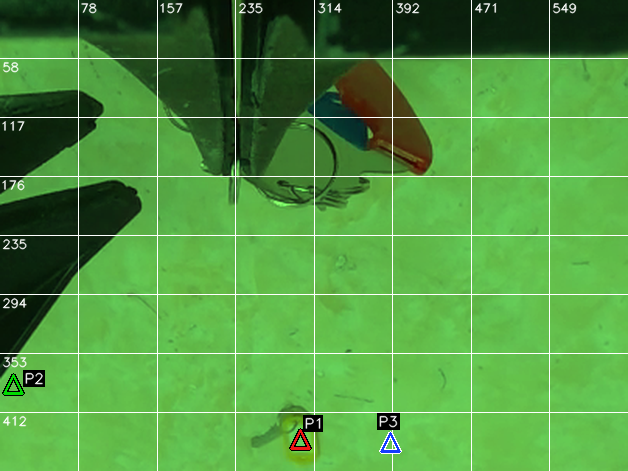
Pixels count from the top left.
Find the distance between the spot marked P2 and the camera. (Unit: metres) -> 0.40
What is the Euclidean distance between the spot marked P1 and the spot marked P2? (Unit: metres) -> 0.20
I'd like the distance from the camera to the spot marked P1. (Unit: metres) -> 0.40
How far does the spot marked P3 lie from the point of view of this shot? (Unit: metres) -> 0.40
